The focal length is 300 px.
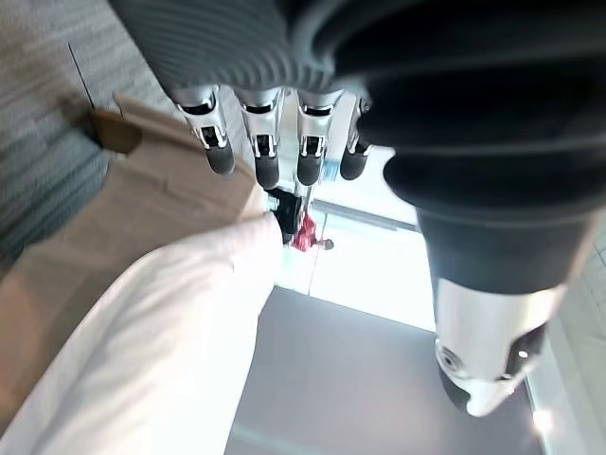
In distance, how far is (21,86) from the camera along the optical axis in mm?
622

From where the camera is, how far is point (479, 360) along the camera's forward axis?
0.090 metres

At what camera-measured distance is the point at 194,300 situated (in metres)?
0.485

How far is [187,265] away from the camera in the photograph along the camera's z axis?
19.99 inches

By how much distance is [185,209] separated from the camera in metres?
0.659

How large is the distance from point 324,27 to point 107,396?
1.489ft

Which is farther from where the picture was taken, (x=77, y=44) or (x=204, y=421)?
(x=77, y=44)

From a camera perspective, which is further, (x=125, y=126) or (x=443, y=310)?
(x=125, y=126)

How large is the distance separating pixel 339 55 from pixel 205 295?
0.493m

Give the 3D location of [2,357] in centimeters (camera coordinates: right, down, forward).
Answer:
(-41.0, 15.5, 39.3)

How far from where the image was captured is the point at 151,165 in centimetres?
69.7

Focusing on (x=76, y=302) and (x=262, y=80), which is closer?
(x=262, y=80)

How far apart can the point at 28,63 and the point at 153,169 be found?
0.324 metres

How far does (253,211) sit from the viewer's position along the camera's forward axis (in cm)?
74.7

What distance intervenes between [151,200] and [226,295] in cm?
28.3

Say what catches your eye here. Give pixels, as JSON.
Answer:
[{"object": "duvet", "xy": [160, 332]}]

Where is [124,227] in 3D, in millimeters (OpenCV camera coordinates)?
(-362, -29, 587)

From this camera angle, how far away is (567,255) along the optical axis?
0.059 m
